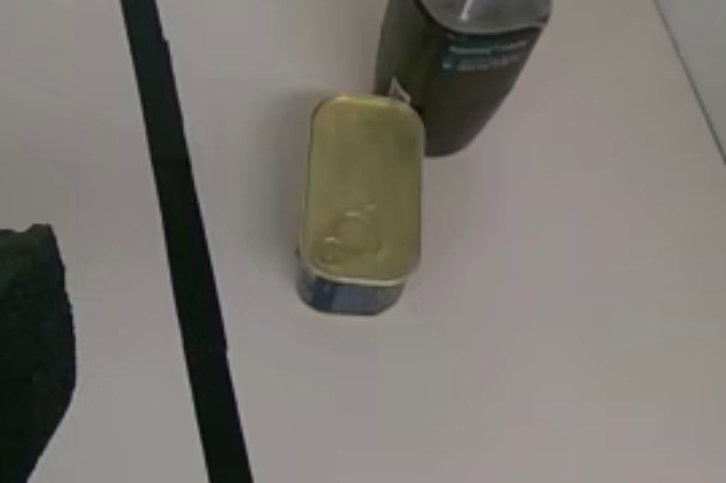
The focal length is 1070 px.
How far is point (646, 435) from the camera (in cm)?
53.1
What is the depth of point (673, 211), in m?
0.606
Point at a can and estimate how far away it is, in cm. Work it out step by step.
Location: (360, 233)
Edges: (356, 314), (363, 96)
Span in the image = sqrt((363 - 356)^2 + (314 - 96)^2) = 218 px
Real span ≈ 10.7 cm
Depth = focal length * real span / span in the image = 1070 * 10.7 / 218 = 52.5 cm
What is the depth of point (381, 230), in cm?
49.6
